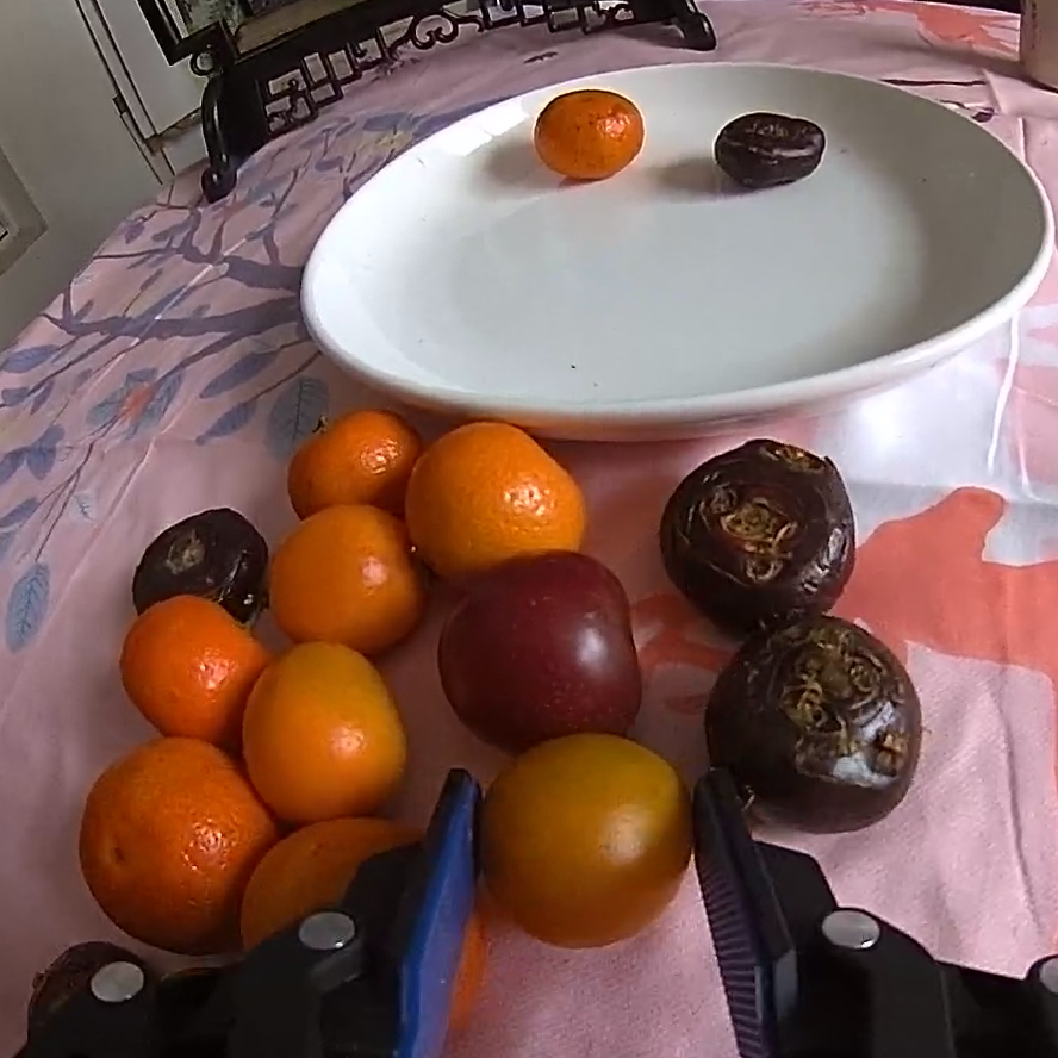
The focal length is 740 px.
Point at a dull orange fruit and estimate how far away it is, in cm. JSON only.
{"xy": [586, 838], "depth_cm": 10.4}
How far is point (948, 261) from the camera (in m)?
0.19
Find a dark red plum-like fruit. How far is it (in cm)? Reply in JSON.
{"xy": [541, 649], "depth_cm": 12.4}
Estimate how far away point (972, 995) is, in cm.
7.0
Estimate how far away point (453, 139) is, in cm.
27.1
